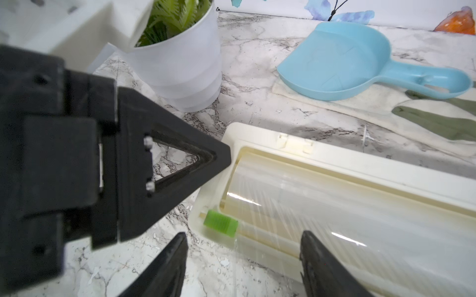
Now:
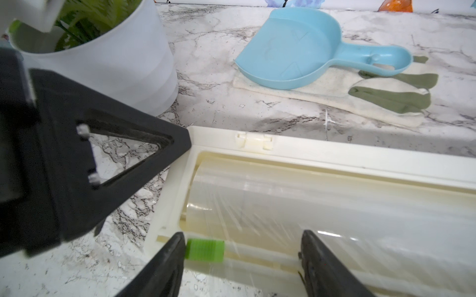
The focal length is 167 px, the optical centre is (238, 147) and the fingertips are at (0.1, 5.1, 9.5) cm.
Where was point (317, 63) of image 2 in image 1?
[361, 78]
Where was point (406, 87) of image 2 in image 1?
[460, 113]
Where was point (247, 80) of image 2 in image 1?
[286, 87]
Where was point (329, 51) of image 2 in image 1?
[375, 67]
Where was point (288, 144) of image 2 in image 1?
[328, 152]
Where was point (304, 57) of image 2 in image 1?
[347, 71]
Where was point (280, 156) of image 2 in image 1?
[321, 161]
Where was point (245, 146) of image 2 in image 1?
[286, 147]
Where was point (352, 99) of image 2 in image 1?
[396, 118]
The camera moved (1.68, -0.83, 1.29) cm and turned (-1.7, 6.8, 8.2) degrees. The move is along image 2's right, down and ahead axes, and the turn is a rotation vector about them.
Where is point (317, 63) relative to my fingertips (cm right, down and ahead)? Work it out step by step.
In image 1: (361, 78)
Lens distortion: small
With the camera's turn undone = (361, 78) rotated by (1.7, -6.8, -8.2) degrees = (324, 63)
Disparity in x = 324 − 317 = 7 px, too small to triangulate
Depth by eye ≈ 24.1 cm
Right of the camera ≈ 11.4 cm
Down from the camera ≈ -11.3 cm
From the fingertips = (right, down, depth) − fingertips = (11.4, -11.3, 24.1) − (0.1, 5.1, 9.5) = (11.3, -16.4, 14.6) cm
Is that point where the fingertips would close? no
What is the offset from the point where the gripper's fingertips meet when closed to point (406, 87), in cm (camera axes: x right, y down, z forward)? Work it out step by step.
In image 1: (460, 113)
Lens distortion: small
With the camera's turn undone = (460, 113) rotated by (1.7, -6.8, -8.2) degrees = (408, 86)
Disparity in x = 408 − 406 = 2 px, too small to triangulate
Depth by eye ≈ 20.6 cm
Right of the camera ≈ 20.7 cm
Down from the camera ≈ -6.9 cm
From the fingertips = (right, down, depth) − fingertips = (20.7, -6.9, 20.6) − (0.1, 5.1, 9.5) = (20.6, -12.0, 11.1) cm
Is that point where the fingertips would close? no
